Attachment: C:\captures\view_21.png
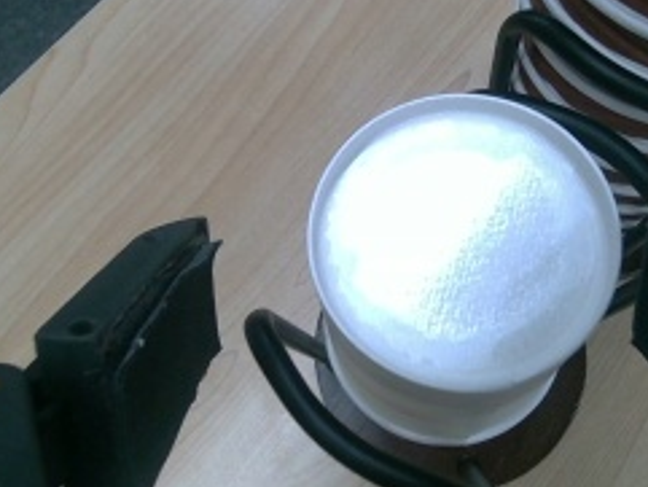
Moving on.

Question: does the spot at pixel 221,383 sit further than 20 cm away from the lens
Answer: Yes.

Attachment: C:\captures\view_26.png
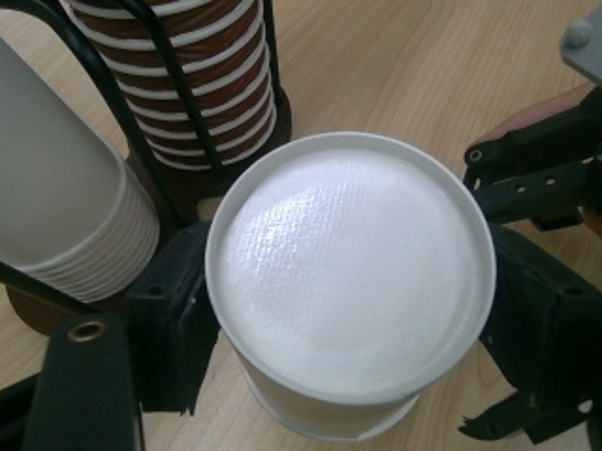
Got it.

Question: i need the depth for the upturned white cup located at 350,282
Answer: 7.6 cm.

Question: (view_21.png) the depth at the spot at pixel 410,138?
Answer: 11.4 cm.

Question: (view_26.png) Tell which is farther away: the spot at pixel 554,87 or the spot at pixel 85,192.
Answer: The spot at pixel 554,87.

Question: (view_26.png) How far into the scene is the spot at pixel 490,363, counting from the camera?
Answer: 20.1 cm.

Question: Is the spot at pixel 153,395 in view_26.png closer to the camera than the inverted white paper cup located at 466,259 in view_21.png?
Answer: Yes.

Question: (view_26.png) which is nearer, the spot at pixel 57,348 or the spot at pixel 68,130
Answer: The spot at pixel 57,348.

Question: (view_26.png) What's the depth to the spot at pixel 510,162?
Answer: 17.4 cm.

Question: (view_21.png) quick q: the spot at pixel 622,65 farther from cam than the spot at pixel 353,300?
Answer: Yes.

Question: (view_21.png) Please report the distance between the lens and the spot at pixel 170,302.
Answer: 8.2 cm.

